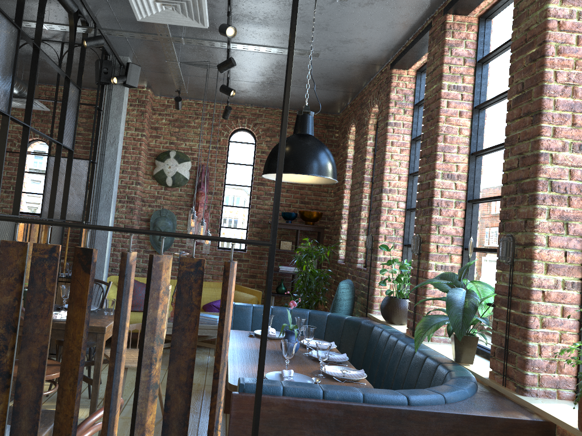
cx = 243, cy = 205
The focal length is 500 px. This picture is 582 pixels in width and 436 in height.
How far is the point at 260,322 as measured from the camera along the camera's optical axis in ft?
14.6

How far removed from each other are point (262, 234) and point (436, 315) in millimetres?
4236

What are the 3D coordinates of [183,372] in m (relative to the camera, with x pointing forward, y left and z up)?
(1.13, 0.13, -0.38)

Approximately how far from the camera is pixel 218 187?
7116mm

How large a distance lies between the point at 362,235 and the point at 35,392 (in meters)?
4.76

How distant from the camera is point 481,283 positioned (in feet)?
10.1

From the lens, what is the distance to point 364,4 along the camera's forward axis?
3.91 m

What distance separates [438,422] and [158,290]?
5.07ft

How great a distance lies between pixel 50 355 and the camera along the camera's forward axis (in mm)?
5166

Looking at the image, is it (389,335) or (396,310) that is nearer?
(389,335)

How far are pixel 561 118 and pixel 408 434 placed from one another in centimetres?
164

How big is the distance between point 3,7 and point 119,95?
142cm

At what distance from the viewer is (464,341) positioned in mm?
2878

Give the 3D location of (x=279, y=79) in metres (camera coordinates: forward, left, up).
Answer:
(5.94, -0.42, 1.49)

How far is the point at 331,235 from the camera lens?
22.8 ft

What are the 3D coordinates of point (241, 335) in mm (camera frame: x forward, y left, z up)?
(3931, 15, -1023)

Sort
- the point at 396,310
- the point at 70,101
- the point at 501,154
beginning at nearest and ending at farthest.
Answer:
the point at 501,154 → the point at 396,310 → the point at 70,101

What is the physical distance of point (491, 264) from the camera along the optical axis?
3263 mm

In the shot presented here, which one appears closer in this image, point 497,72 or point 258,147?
point 497,72

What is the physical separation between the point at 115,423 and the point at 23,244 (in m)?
0.45

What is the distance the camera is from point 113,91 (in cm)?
561

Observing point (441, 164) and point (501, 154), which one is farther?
point (441, 164)

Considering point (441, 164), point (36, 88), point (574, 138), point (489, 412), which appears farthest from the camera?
point (36, 88)
